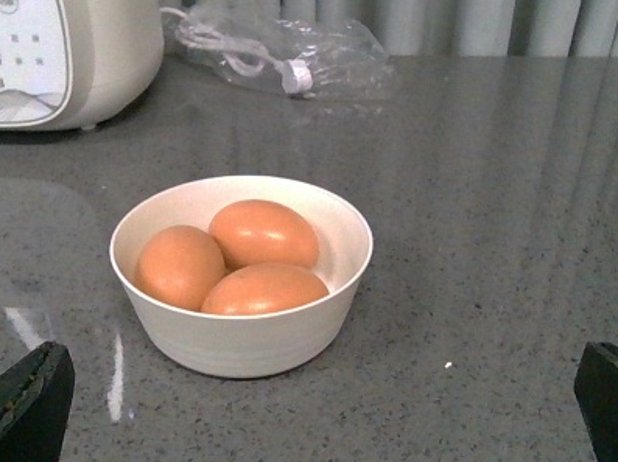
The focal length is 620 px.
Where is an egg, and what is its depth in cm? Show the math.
Pixel: (266, 287)
Opposite edges: (209, 293), (322, 283)
Size in pixels = √((322 - 209)² + (293 - 283)²) = 113 px
Physical size ≈ 4.8 cm
Depth = focal length · physical size / size in pixels = 620 · 4.8 / 113 = 26.3 cm
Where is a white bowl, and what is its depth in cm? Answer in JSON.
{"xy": [263, 344], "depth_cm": 24.2}
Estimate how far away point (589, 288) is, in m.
0.319
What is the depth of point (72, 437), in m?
0.239
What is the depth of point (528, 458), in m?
0.229
